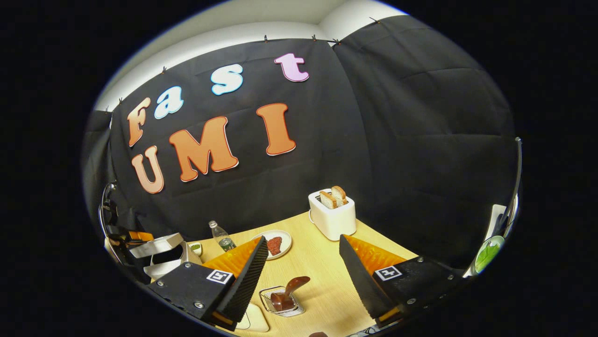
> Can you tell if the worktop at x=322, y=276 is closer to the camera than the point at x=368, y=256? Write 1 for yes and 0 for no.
0
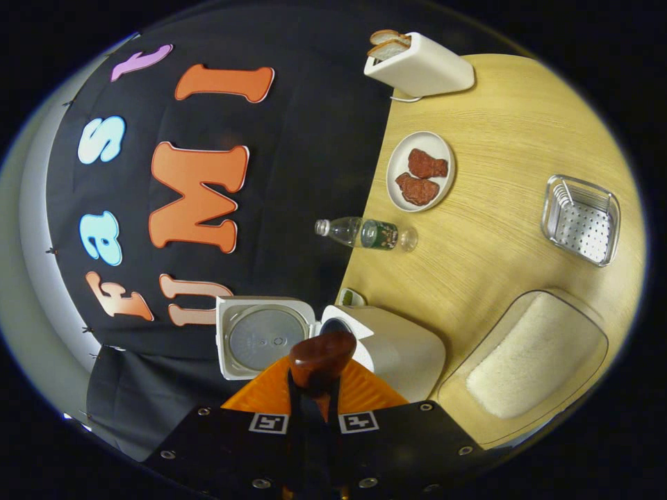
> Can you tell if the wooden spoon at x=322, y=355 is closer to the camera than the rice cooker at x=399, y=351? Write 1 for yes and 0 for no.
1
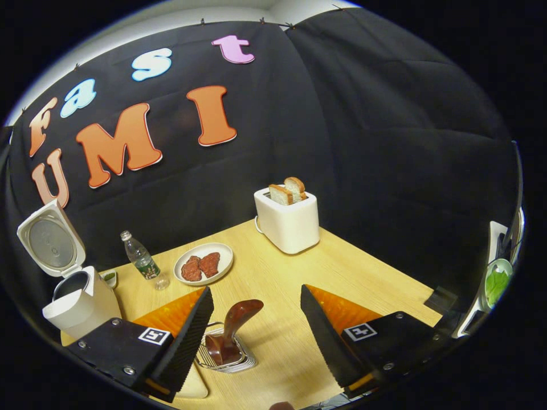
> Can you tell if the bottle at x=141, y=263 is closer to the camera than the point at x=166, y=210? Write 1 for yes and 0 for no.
1
